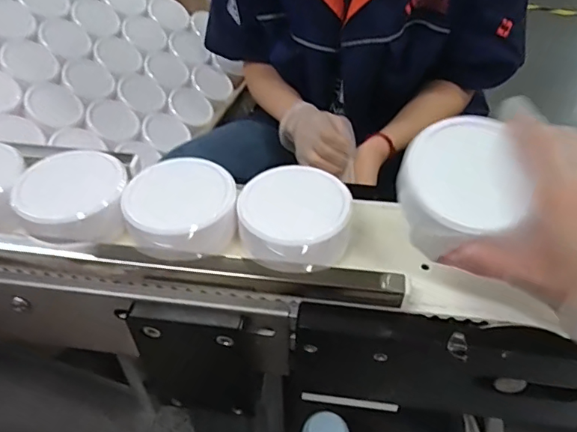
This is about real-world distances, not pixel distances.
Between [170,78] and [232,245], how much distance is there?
0.566 metres

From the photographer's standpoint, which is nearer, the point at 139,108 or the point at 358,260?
the point at 358,260

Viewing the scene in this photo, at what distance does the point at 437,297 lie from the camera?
329 mm

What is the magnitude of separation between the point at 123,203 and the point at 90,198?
23 mm

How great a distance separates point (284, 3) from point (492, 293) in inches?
20.17

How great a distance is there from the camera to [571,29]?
2.226m

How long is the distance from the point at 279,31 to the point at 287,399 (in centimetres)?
50.6

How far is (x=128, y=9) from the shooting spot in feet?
2.857

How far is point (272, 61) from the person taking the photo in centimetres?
72.9

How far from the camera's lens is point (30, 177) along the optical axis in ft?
1.183

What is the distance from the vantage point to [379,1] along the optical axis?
637 millimetres

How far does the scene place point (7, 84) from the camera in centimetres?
68.2

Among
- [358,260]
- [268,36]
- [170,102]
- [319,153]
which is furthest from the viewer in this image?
[170,102]

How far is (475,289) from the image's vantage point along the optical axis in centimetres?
33.0

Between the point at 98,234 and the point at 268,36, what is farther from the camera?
the point at 268,36

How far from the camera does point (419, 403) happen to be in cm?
36.3

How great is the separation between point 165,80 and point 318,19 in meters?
0.291

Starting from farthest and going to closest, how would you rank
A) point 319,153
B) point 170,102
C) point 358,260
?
1. point 170,102
2. point 319,153
3. point 358,260

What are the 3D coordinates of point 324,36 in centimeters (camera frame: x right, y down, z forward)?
(4.9, -24.5, 68.6)

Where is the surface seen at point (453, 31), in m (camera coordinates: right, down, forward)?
(0.216, -0.242, 0.658)

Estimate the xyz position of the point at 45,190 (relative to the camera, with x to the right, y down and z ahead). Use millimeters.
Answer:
(-169, -18, 353)

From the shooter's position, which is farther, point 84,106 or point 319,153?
point 84,106

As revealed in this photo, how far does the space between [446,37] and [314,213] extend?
1.480 ft
